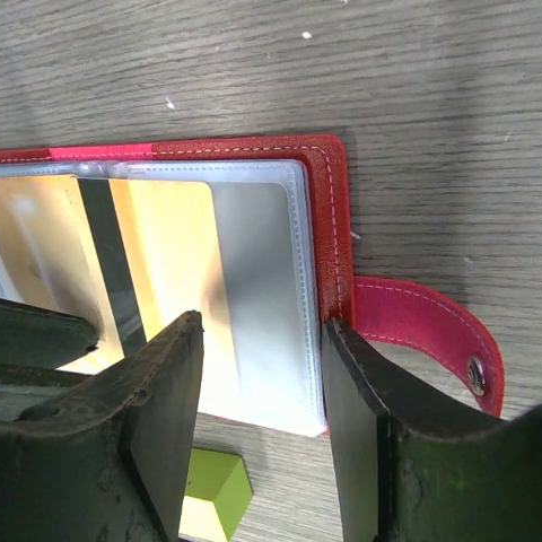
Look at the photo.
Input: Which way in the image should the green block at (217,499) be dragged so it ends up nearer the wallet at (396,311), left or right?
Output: right
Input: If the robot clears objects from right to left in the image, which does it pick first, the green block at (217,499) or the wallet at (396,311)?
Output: the wallet
